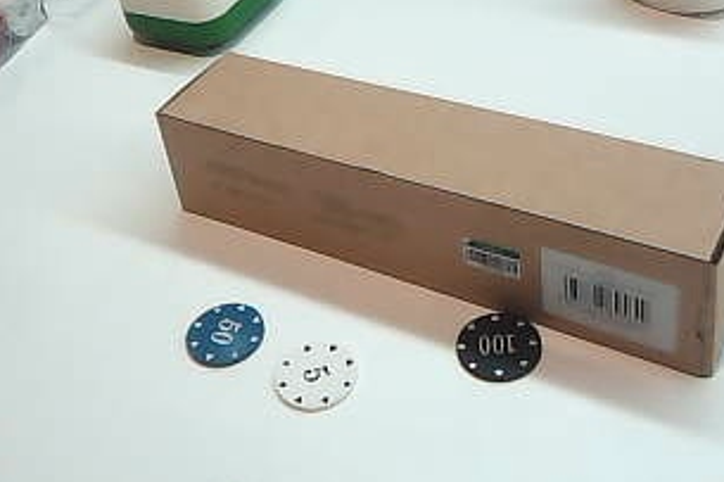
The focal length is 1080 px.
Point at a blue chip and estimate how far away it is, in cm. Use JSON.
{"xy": [229, 335], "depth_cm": 52.1}
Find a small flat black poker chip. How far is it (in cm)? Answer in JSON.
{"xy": [499, 347], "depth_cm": 48.8}
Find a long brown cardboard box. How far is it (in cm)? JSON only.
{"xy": [456, 205], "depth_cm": 48.5}
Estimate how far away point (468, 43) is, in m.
0.70
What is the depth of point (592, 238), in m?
0.45
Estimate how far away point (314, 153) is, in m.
0.52
